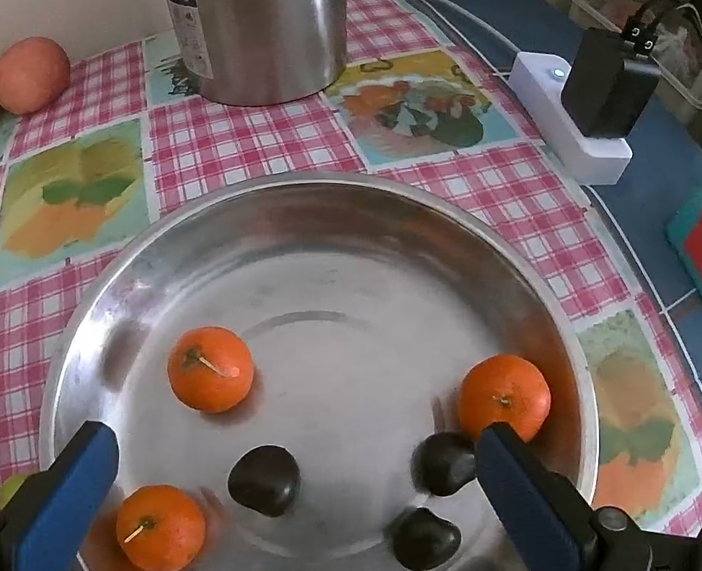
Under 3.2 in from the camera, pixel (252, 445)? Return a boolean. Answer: false
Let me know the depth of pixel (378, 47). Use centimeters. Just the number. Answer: 32.9
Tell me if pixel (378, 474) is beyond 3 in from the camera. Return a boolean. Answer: true
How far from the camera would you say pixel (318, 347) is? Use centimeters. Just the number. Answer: 20.4
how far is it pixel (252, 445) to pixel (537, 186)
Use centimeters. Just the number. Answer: 22.3
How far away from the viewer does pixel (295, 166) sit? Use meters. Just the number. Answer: 0.254
